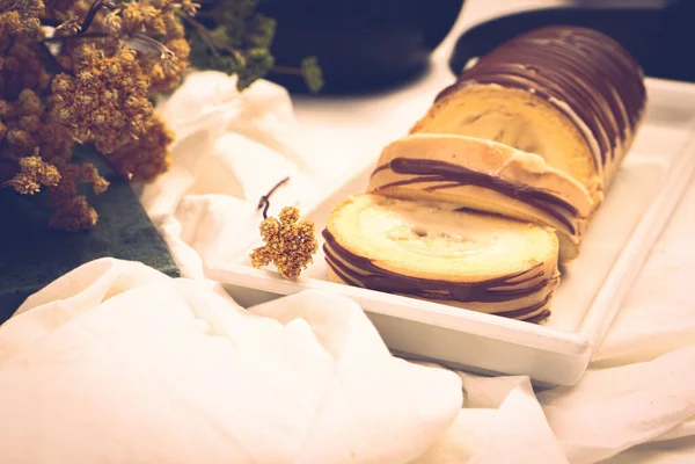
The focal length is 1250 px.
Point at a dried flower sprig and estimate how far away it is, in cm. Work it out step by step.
Position in the image: (284, 239)
Opposite edges: (275, 185), (293, 278)
Apparent size = sqrt((293 - 275)**2 + (278 - 185)**2) = 95 px
Real size ~ 3.6 cm
Depth = focal length * real size / apparent size = 1250 * 3.6 / 95 = 47.4 cm
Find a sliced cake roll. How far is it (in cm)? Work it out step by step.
Position in the image: (550, 101)
Opposite edges: (437, 96), (643, 108)
Apparent size = sqrt((643 - 437)**2 + (108 - 96)**2) = 206 px
Real size ~ 9.3 cm
Depth = focal length * real size / apparent size = 1250 * 9.3 / 206 = 56.4 cm
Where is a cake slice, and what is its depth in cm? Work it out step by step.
Position in the image: (444, 254)
Opposite edges: (323, 231), (557, 277)
Apparent size = sqrt((557 - 323)**2 + (277 - 231)**2) = 238 px
Real size ~ 9.1 cm
Depth = focal length * real size / apparent size = 1250 * 9.1 / 238 = 47.8 cm
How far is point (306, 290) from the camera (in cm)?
46.2
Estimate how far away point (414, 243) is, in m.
0.49
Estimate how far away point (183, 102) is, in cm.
65.3
